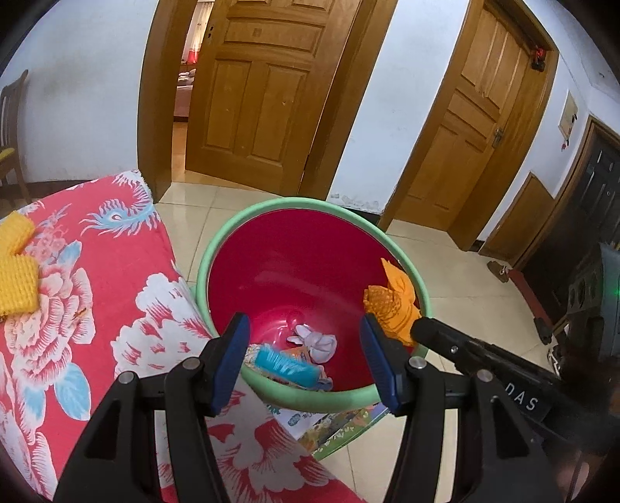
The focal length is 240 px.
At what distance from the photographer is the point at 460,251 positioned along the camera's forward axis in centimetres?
162.5

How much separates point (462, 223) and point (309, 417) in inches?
73.86

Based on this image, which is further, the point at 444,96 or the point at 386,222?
the point at 386,222

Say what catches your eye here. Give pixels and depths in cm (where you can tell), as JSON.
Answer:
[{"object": "yellow knitted cloth", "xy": [16, 279]}, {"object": "green-rimmed red bin", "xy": [412, 273]}, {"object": "crumpled white tissue", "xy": [316, 341], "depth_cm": 40.1}]

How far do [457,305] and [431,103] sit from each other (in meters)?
1.081

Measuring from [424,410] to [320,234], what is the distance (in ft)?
0.944

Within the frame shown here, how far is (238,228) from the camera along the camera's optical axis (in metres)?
0.259

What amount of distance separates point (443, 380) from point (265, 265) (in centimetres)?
29.9

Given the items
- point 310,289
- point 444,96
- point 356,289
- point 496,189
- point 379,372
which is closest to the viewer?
point 379,372

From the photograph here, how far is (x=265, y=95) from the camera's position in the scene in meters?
1.047

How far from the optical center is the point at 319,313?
1.417 ft

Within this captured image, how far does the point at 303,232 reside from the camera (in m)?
0.326

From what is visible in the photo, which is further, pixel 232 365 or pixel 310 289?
pixel 310 289

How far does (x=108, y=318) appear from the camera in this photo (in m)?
0.117

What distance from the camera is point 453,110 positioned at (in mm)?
1078

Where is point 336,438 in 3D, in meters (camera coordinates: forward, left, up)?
(0.323, -0.051, -0.318)

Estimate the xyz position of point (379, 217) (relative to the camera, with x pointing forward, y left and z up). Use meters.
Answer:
(1.334, -0.425, 0.226)

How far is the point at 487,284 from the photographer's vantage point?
1.400m
